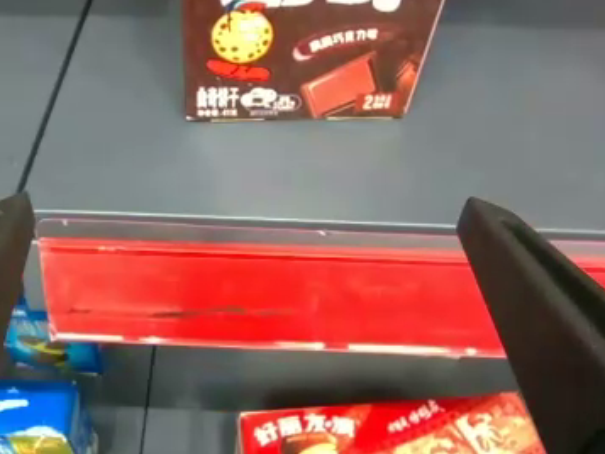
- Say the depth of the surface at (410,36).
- Relative to the camera, the surface at (410,36) sits at a depth of 20.8 centimeters.
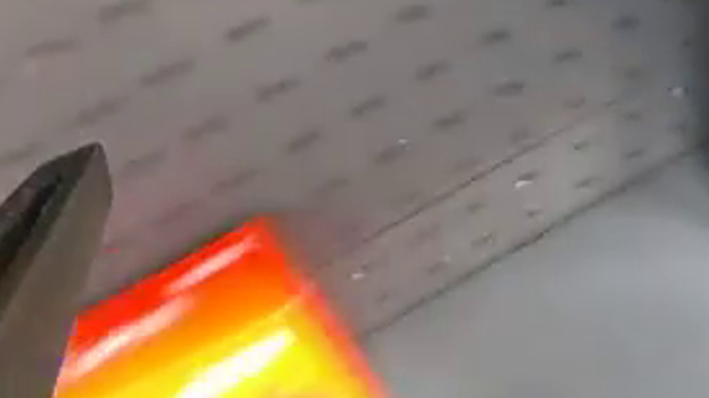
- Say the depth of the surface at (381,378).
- Relative to the camera, the surface at (381,378) sits at a depth of 34.6 centimeters.
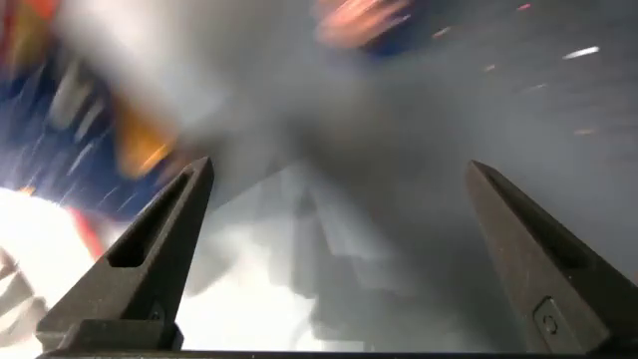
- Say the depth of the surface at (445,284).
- Relative to the camera, the surface at (445,284) sits at a depth of 21.0 centimeters.
